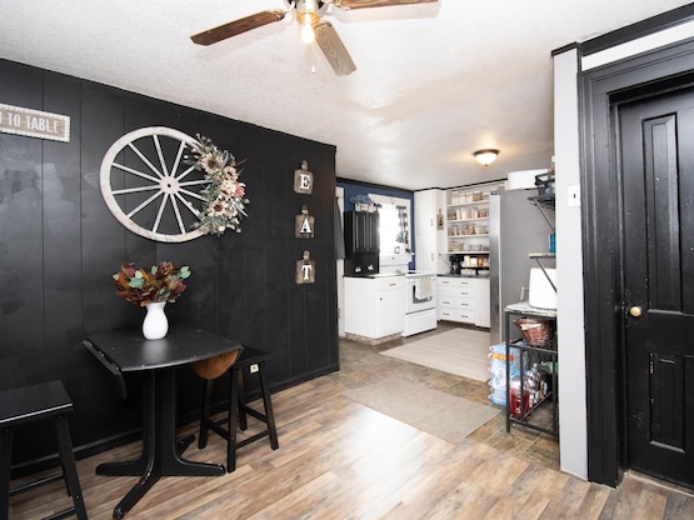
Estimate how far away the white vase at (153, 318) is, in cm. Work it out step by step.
Edge pixels: (155, 301), (155, 340)
Real span ≈ 22.4 cm
Apparent span = 340 - 301 = 39 px
Focal length ≈ 370 px
Depth = focal length · real span / apparent span = 370 · 22.4 / 39 = 212.5 cm
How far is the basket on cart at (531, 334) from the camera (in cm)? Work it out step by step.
Edge pixels: (514, 322), (552, 322)
Real span ≈ 24.9 cm
Apparent span = 552 - 514 = 38 px
Depth = focal length · real span / apparent span = 370 · 24.9 / 38 = 242.4 cm
